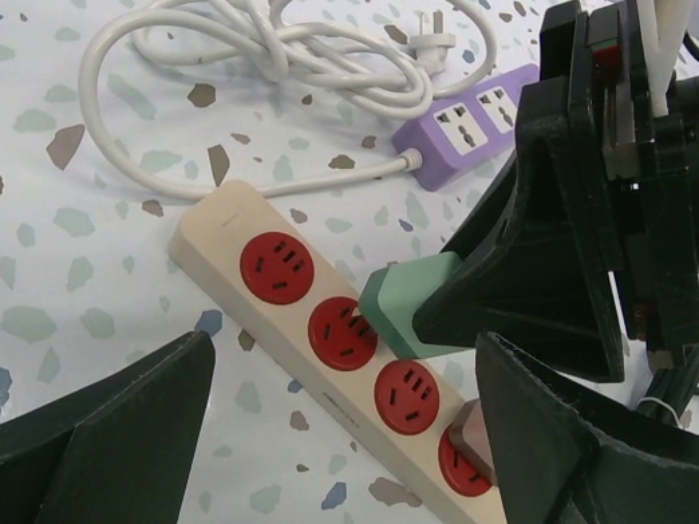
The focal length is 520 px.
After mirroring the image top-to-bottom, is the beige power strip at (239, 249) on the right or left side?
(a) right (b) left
(b)
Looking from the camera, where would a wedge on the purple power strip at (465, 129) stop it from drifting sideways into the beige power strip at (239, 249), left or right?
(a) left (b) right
(a)
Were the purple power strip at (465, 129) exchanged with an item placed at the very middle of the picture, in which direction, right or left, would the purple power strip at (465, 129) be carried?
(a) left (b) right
(a)
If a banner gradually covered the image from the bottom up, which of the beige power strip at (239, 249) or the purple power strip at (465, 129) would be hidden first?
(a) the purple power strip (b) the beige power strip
(b)
